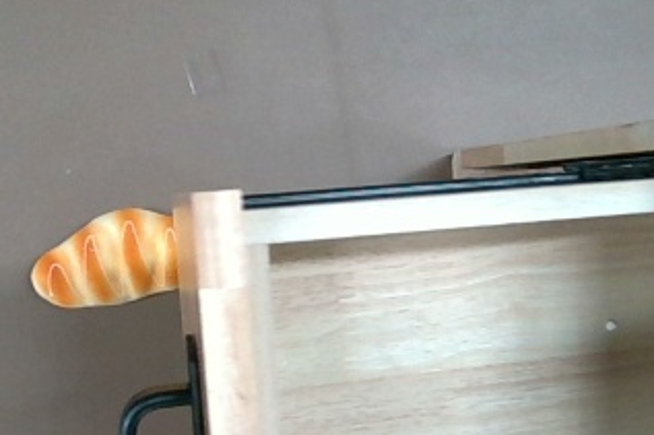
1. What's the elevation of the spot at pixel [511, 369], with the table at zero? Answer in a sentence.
The spot at pixel [511, 369] is 21.1cm above the table.
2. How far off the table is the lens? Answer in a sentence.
The lens's height over the table is 58.3cm.
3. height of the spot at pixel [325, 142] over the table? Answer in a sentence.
Measured up from the table, the spot at pixel [325, 142] is at 0.0cm.
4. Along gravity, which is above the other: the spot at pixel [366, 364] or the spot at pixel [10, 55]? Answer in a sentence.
Of the spot at pixel [366, 364] and the spot at pixel [10, 55], the spot at pixel [366, 364] is higher.
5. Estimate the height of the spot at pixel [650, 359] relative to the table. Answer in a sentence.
The spot at pixel [650, 359] is 21.2cm above the table.
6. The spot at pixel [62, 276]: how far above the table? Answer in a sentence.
The spot at pixel [62, 276] is 3.3cm above the table.
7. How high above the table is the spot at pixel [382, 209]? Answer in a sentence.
Measured up from the table, the spot at pixel [382, 209] is at 28.3cm.
